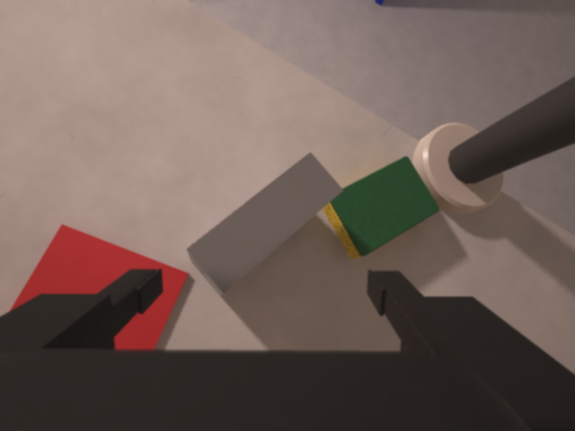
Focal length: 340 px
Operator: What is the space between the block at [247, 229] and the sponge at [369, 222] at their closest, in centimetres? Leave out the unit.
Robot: 1.1
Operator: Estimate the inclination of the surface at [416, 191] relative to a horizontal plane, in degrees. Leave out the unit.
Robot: 0
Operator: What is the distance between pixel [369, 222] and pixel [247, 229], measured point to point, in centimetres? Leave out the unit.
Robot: 11.8
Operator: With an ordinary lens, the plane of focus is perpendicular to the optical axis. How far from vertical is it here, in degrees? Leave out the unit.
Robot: 71
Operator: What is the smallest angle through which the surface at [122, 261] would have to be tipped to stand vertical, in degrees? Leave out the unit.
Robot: 90
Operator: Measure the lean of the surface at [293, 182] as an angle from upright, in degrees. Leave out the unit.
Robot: 90
